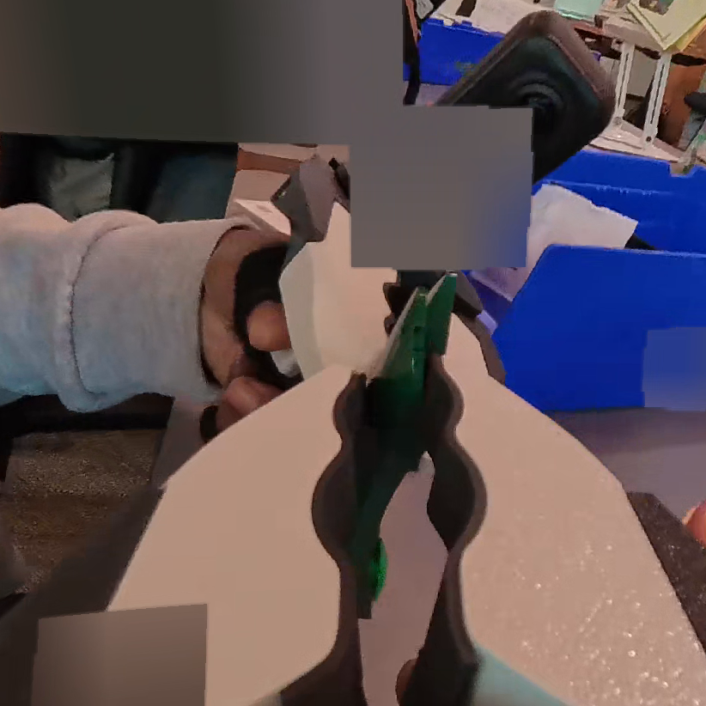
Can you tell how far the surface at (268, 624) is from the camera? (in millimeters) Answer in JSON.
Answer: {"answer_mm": 72}
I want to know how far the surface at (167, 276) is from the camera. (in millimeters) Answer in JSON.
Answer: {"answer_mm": 298}
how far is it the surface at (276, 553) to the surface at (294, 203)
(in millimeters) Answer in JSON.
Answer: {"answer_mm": 135}
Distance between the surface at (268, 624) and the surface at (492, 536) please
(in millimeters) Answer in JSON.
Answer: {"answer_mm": 29}
